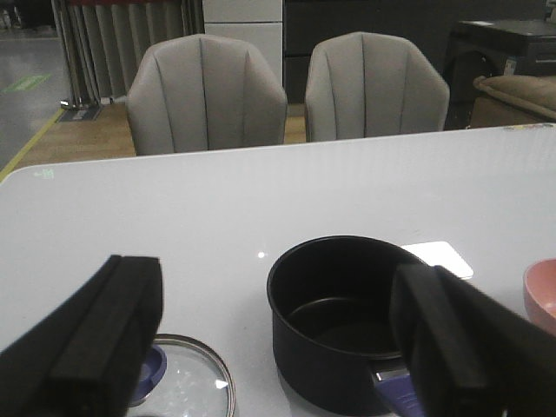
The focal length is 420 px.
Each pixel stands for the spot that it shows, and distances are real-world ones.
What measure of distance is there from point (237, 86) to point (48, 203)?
764 millimetres

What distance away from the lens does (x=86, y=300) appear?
0.088 m

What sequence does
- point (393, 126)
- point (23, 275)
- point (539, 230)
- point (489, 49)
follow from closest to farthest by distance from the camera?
1. point (23, 275)
2. point (539, 230)
3. point (393, 126)
4. point (489, 49)

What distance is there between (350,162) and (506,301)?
0.426 m

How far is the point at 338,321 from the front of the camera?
0.477m

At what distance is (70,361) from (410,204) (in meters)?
0.696

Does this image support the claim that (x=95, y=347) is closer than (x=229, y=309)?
Yes

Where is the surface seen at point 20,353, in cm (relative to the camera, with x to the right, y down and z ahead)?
(-4.4, 2.8, 7.2)

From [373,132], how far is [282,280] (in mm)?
1099

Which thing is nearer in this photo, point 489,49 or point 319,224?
point 319,224

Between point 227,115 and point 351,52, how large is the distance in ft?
1.496

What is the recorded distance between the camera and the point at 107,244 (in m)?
0.620

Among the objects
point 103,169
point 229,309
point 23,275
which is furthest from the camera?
point 103,169

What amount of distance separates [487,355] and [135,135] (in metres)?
1.280

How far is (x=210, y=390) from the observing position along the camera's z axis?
1.328 ft

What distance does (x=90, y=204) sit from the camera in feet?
2.361

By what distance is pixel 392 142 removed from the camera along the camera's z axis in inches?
37.84

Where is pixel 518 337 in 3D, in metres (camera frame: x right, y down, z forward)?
(0.041, 0.026, 0.074)

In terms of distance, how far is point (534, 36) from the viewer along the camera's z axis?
1830 mm

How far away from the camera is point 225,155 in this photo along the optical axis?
907 millimetres

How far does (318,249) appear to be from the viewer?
0.472 metres

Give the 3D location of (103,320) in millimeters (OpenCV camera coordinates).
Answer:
(-34, 25, 83)

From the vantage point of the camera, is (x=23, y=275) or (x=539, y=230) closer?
(x=23, y=275)
